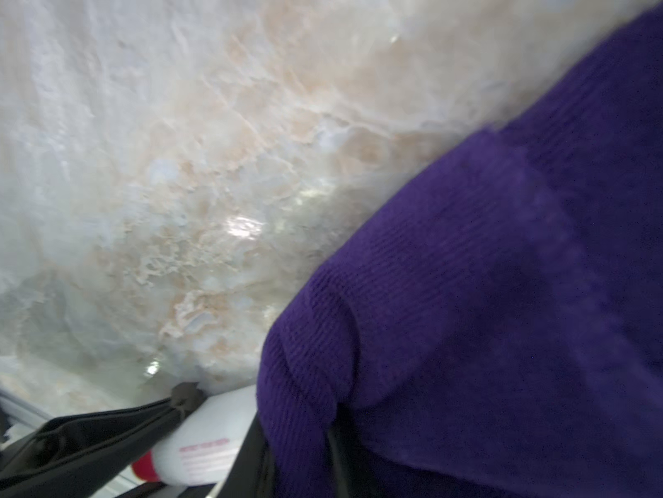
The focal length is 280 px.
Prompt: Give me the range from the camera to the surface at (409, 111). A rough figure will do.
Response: approx. 72 millimetres

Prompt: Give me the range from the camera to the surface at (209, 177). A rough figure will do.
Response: approx. 91 millimetres

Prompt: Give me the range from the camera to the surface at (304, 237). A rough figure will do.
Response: approx. 93 millimetres

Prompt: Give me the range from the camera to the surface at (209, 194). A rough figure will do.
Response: approx. 94 millimetres

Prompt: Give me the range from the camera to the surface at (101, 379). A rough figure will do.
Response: approx. 158 millimetres

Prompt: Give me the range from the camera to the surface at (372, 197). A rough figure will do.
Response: approx. 83 millimetres

